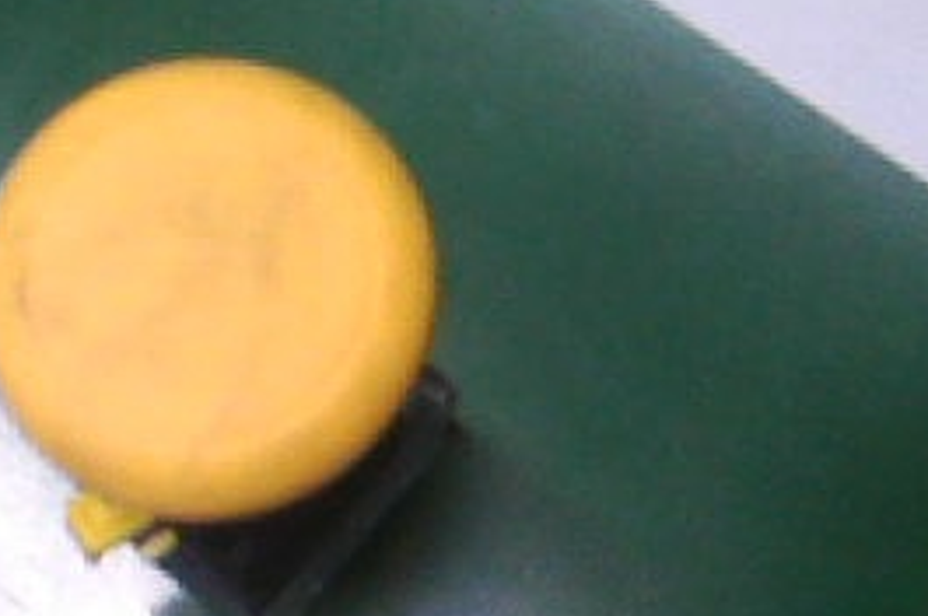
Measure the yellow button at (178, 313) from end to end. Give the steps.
Actual size ≈ 3.6 cm
Endpoints: (43, 449), (370, 123)
Size in pixels = √((370 − 43)² + (449 − 123)²) = 462 px
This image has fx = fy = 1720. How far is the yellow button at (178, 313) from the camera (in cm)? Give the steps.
Depth = focal length × actual size ÷ size in pixels = 1720 × 3.6 ÷ 462 = 13.4 cm
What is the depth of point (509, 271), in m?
0.214
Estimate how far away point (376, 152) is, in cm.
13.5
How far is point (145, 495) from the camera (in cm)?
13.2
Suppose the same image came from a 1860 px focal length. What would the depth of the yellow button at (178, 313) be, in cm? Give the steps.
Depth = focal length × actual size ÷ size in pixels = 1860 × 3.6 ÷ 462 = 14.5 cm
